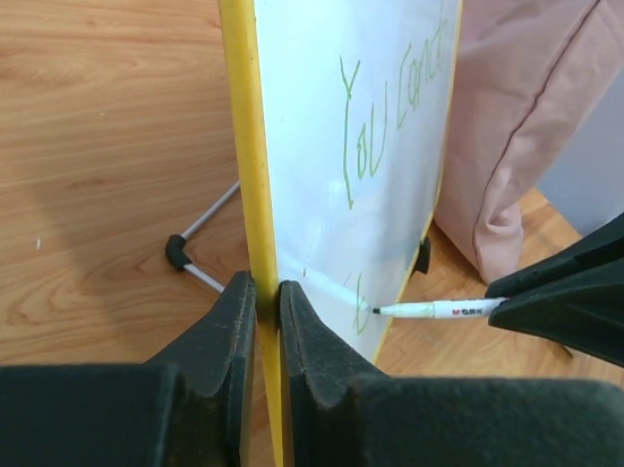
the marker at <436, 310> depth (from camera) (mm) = 272
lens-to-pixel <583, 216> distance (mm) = 768
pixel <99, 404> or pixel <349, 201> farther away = pixel <349, 201>
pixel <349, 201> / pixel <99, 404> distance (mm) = 164
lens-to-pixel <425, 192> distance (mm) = 366
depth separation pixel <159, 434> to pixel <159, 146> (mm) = 323
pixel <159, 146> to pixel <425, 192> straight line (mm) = 200
